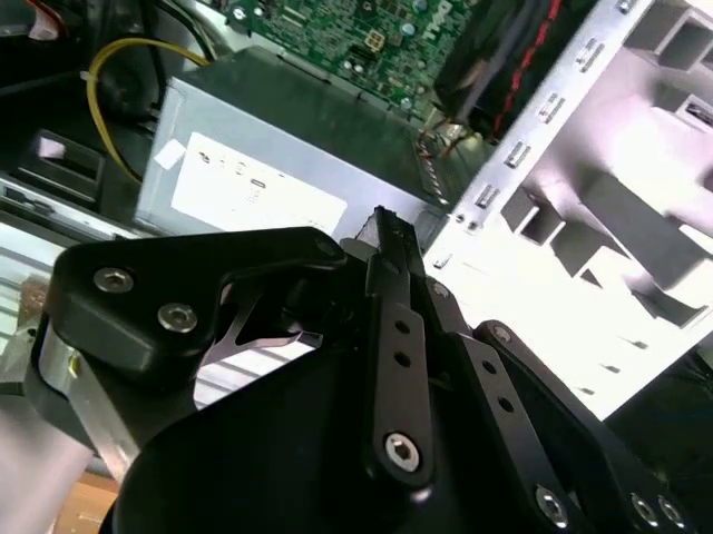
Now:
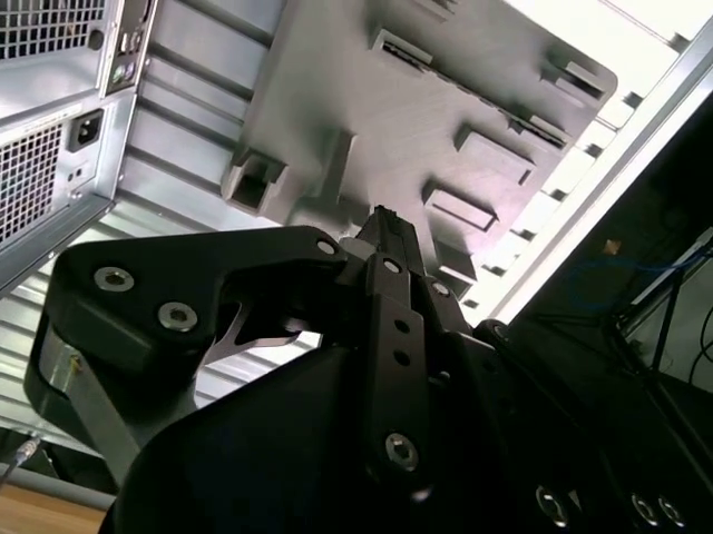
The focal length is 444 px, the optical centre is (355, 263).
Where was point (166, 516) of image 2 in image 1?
on the gripper
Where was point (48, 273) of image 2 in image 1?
hidden
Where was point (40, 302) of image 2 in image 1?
hidden
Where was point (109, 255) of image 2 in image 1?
on the gripper
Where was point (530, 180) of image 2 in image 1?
out of view
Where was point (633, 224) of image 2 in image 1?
hidden
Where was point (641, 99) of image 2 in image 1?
out of view
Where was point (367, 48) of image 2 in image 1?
[652, 106]
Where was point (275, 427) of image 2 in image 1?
on the gripper
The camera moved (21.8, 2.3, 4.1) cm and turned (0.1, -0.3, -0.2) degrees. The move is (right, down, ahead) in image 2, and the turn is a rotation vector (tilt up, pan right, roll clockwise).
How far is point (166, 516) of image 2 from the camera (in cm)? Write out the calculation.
In image 1: it moves with the camera, so can't triangulate
Depth by eye ≈ 5.1 cm
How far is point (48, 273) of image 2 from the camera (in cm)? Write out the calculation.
In image 1: hidden, so can't triangulate
Depth by eye ≈ 40.1 cm
